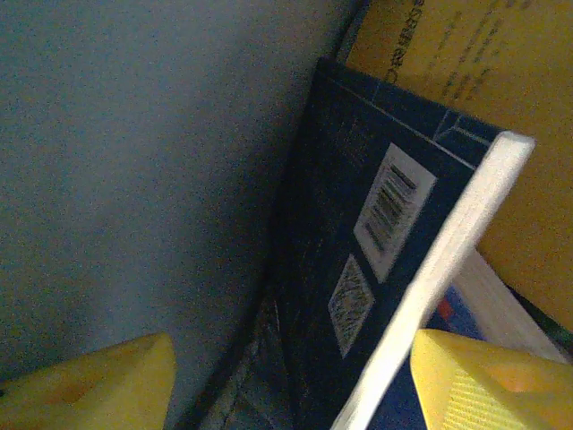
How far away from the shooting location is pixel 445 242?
8.4cm

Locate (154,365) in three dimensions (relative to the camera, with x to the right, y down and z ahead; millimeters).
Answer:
(-31, 34, 80)

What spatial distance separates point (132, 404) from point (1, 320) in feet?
0.10

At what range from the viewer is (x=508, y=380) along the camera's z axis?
0.236 ft

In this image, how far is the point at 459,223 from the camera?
8.2 cm

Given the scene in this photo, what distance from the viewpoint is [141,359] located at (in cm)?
7.5

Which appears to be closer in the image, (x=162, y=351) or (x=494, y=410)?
(x=494, y=410)

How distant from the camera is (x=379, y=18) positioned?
22.0 cm

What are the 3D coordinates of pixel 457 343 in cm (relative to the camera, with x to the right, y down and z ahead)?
(3.9, 3.0, 8.0)

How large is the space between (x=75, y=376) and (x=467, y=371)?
0.08 m

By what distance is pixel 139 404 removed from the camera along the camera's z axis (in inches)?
2.83

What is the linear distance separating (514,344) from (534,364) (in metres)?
0.02

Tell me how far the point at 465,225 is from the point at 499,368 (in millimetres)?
31

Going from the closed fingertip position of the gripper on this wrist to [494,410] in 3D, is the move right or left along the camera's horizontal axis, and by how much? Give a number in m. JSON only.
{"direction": "right", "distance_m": 0.034}

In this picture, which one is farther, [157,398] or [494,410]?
[157,398]

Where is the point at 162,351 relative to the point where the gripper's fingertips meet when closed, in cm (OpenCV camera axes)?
(-3.2, -0.2, -0.9)

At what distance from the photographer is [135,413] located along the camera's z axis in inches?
2.78

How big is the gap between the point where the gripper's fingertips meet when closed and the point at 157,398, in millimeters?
35

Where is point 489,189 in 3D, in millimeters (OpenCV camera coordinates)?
(45, -6, 78)

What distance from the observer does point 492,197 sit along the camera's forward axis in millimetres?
81

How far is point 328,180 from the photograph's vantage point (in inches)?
6.28

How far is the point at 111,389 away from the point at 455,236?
7.9 cm

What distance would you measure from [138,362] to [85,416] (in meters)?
0.02
